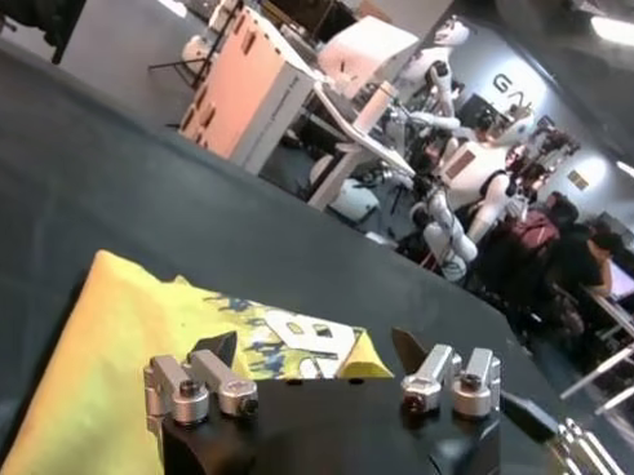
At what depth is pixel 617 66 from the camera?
625.0 centimetres

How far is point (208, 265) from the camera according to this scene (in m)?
0.42

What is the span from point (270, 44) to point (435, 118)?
180.2 centimetres

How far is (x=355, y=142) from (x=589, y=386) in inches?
137.21

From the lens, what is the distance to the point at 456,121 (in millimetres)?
2828

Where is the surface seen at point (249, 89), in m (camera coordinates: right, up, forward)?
(-0.210, 0.459, 1.312)

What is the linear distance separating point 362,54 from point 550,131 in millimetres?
1208

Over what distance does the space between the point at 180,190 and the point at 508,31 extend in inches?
310.15

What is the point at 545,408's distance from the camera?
0.70 m

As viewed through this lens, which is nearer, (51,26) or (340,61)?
(51,26)

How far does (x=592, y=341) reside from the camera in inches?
156.04

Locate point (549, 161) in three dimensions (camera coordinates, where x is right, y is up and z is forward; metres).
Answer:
(1.414, 0.460, 2.629)

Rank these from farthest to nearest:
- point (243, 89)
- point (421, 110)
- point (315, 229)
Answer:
point (421, 110) → point (243, 89) → point (315, 229)

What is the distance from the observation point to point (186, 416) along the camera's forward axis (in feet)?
0.47

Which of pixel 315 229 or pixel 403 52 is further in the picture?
pixel 403 52

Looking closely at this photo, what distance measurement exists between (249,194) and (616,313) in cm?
329.8

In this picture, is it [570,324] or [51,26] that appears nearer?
[51,26]

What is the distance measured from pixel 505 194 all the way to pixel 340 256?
1633 mm

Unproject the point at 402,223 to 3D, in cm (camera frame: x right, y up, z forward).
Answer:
(79.9, 12.8, 404.2)

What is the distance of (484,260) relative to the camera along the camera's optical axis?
10.617ft

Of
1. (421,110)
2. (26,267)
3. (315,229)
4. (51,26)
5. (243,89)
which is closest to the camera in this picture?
(26,267)

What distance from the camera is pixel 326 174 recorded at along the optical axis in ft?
8.47

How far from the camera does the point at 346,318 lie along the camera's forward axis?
51.9 centimetres
